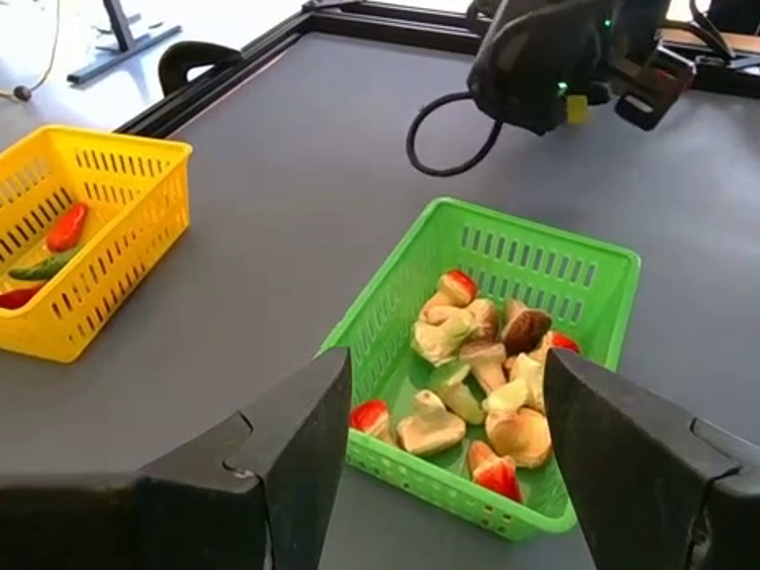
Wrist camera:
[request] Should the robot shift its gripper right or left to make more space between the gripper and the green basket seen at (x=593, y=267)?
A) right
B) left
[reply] B) left
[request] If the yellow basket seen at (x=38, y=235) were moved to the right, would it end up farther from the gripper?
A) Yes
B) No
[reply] B) No
